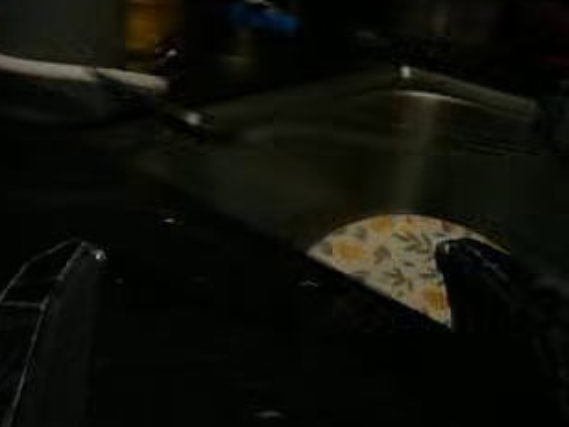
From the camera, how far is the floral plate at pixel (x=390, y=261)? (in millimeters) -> 528 mm.
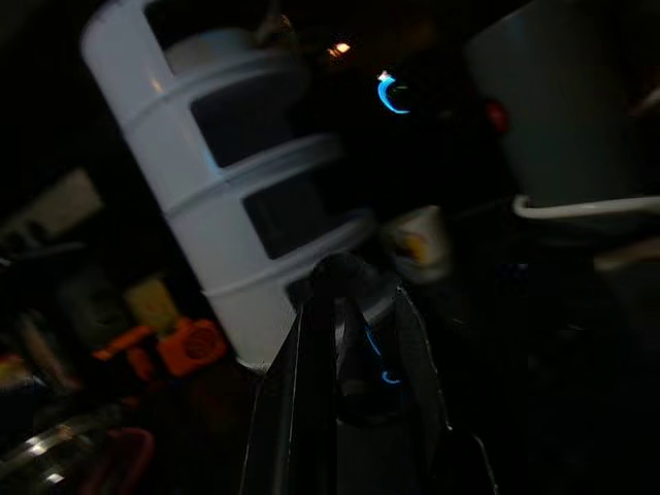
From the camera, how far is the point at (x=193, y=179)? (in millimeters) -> 436 mm.
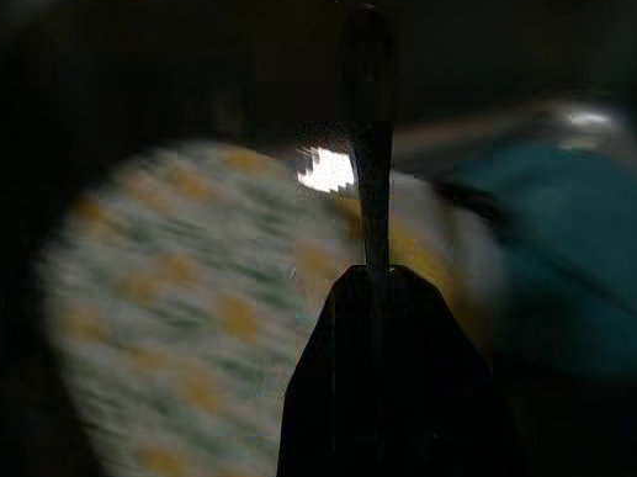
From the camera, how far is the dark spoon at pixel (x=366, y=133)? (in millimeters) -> 103 mm.
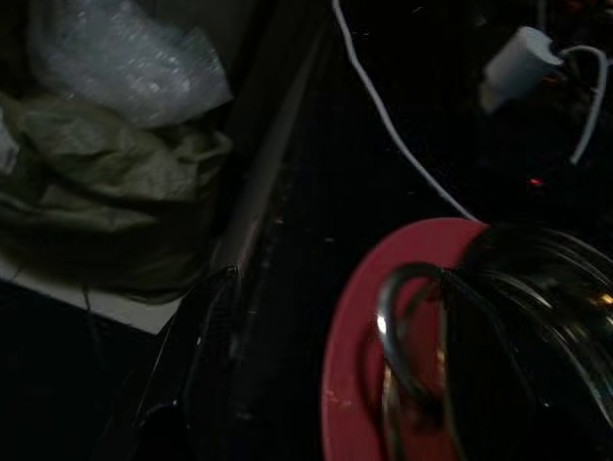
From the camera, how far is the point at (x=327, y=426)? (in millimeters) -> 138 mm.
